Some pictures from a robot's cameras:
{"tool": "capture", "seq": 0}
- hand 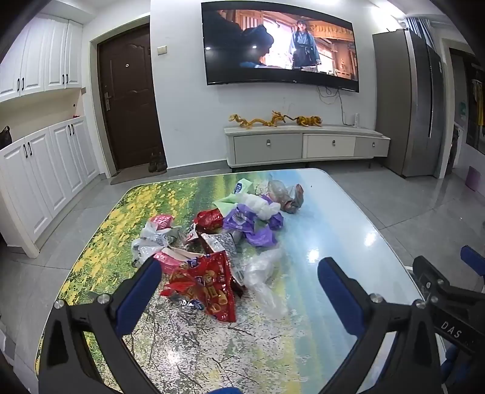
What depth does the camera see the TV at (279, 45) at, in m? Maybe 1.157 m.
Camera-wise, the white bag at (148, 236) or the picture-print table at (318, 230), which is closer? Closer: the white bag
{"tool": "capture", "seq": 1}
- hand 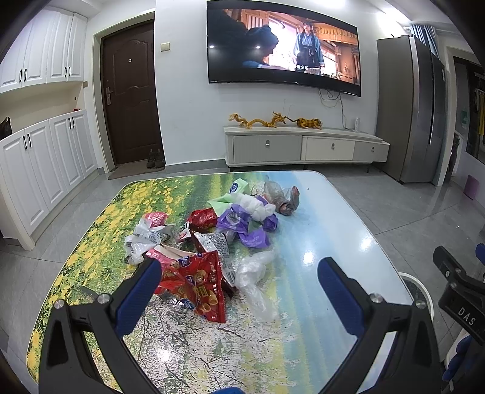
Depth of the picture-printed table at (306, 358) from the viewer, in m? The picture-printed table at (306, 358) sits about 0.131 m away.
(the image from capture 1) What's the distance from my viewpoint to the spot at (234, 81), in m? Around 1.315 m.
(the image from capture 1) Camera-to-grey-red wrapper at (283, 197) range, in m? 0.340 m, roughly.
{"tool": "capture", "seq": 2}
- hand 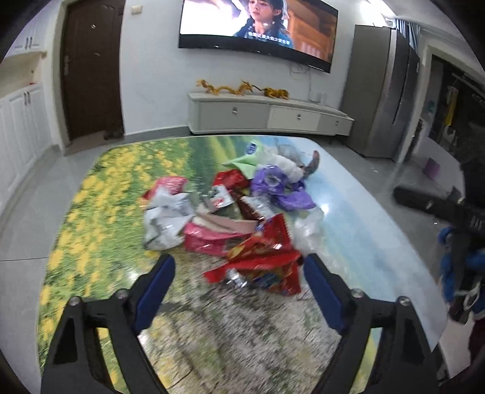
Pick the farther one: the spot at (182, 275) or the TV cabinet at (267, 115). The TV cabinet at (267, 115) lies farther out.
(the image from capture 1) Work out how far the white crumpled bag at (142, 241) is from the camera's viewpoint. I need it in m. Roughly 0.234 m.
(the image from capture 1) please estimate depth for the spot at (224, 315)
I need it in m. Roughly 0.179 m from the viewpoint.
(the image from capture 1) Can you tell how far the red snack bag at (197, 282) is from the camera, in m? About 0.194 m from the camera.
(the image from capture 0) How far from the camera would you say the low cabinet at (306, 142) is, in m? That's 1.465 m.
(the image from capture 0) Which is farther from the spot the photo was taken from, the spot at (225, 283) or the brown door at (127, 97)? The brown door at (127, 97) sits farther back.
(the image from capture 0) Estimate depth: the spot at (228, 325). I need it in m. That's 0.174 m.
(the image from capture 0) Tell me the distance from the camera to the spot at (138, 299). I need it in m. Looks like 0.071 m.
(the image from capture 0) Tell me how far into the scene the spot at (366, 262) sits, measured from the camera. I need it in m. About 0.221 m.
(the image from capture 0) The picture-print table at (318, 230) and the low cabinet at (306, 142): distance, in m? Straight line: 1.373 m.
